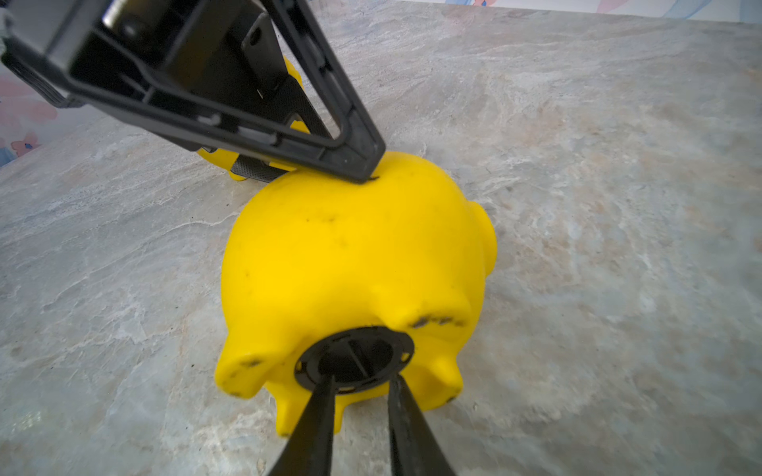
1. Lateral shift needed to align the end effector with the piggy bank at [355, 268]?
The lateral offset of the piggy bank at [355, 268] from the gripper fingertips is 0.3 cm left.
2. how about the piggy bank at [355, 268], up or down from the gripper's centerline in the gripper cam?
The gripper, to aim squarely at the piggy bank at [355, 268], must move in the image up.
3. I want to know how far the piggy bank at [355, 268] is from the camera.
Relative to the camera, the piggy bank at [355, 268] sits at a depth of 7.5 cm.
